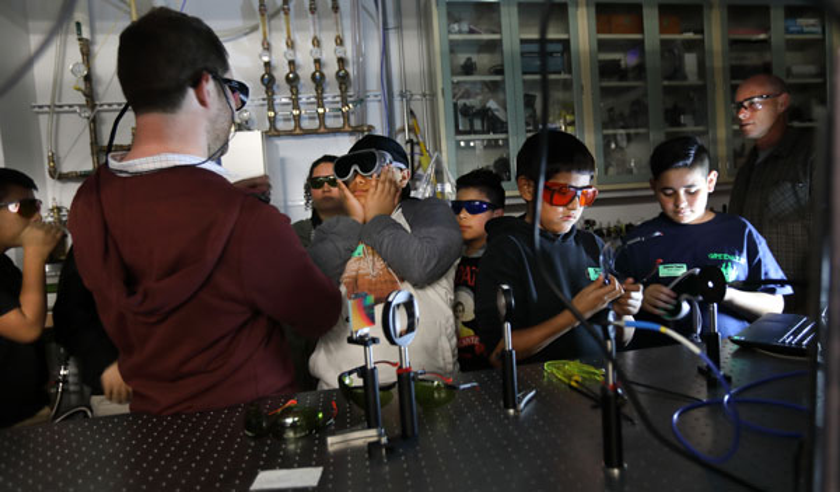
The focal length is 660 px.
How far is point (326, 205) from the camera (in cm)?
198.1
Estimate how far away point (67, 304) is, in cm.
150.1
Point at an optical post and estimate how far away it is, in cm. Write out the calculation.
Location: (405, 363)
Edge pixels: (398, 290), (409, 438)
Apparent span = sqrt((409 - 398)**2 + (438 - 290)**2) = 148 px
Real span ~ 22.2 cm
Distance = focal length * real span / apparent span = 660 * 22.2 / 148 = 99.0 cm
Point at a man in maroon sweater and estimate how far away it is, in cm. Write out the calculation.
Location: (191, 238)
Edge pixels: (151, 11), (221, 404)
Apparent span = sqrt((221 - 151)**2 + (404 - 11)**2) = 399 px
Real span ~ 70.2 cm
Distance = focal length * real span / apparent span = 660 * 70.2 / 399 = 116.1 cm
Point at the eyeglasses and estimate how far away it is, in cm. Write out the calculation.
Location: (363, 163)
Edge pixels: (333, 168), (402, 163)
Apparent span = sqrt((402 - 333)**2 + (168 - 163)**2) = 69 px
Real span ~ 16.2 cm
Distance = focal length * real span / apparent span = 660 * 16.2 / 69 = 155.0 cm
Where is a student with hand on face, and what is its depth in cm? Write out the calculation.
Location: (387, 261)
Edge pixels: (375, 135), (395, 376)
Apparent span = sqrt((395 - 375)**2 + (376 - 135)**2) = 242 px
Real span ~ 54.9 cm
Distance = focal length * real span / apparent span = 660 * 54.9 / 242 = 149.7 cm
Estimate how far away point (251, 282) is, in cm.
114.3
